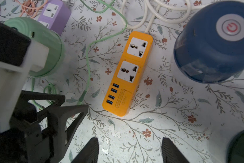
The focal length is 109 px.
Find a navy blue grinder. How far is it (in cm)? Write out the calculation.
Pixel: (220, 42)
Opposite edges: (196, 12), (242, 70)
Apparent span = sqrt((242 - 196)**2 + (70 - 12)**2) = 74 px
Actual span ~ 8.1 cm
Depth = focal length * actual span / apparent span = 109 * 8.1 / 74 = 11.9 cm
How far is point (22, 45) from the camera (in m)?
0.10
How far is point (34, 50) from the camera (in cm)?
11.0
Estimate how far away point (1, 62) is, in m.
0.09
